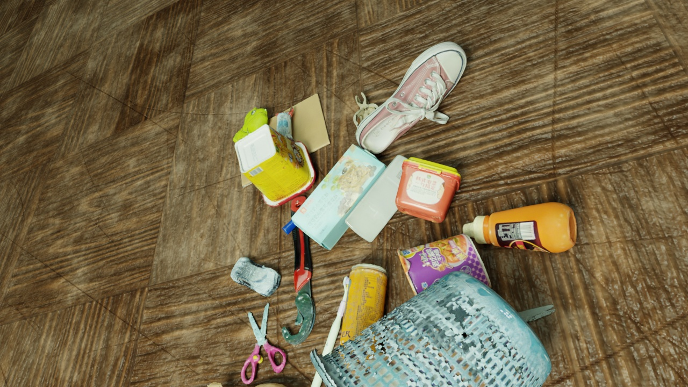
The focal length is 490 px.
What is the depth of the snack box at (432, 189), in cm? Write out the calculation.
Opposite edges: (401, 174), (458, 189)
Actual size across the view ≈ 9.1 cm
Apparent size = sqrt((458 - 401)^2 + (189 - 174)^2) = 59 px
Distance = focal length * actual size / apparent size = 490 * 9.1 / 59 = 75.6 cm
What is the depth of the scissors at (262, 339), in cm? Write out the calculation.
Opposite edges: (248, 312), (248, 384)
Actual size across the view ≈ 11.9 cm
Apparent size = 384 - 312 = 72 px
Distance = focal length * actual size / apparent size = 490 * 11.9 / 72 = 81.0 cm
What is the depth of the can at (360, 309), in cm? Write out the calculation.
Opposite edges: (363, 263), (351, 339)
Actual size across the view ≈ 11.2 cm
Apparent size = sqrt((363 - 351)^2 + (339 - 263)^2) = 77 px
Distance = focal length * actual size / apparent size = 490 * 11.2 / 77 = 71.3 cm
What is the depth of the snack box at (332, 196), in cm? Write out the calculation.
Opposite edges: (374, 156), (308, 236)
Actual size across the view ≈ 17.8 cm
Apparent size = sqrt((374 - 308)^2 + (236 - 156)^2) = 104 px
Distance = focal length * actual size / apparent size = 490 * 17.8 / 104 = 83.9 cm
